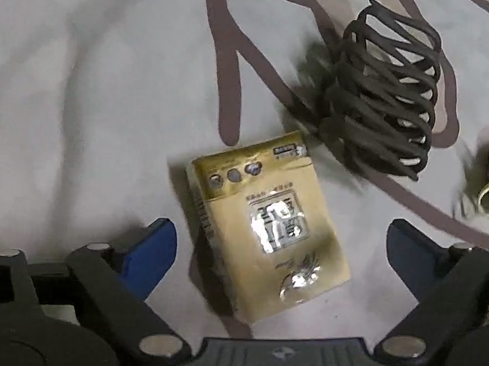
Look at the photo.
> Please tell me the depth of the gold tissue pack as seen from the camera. Give it in cm. Just the number.
17.3
> open gripper how much for the gold tissue pack (cm)? Just the number.
5.5
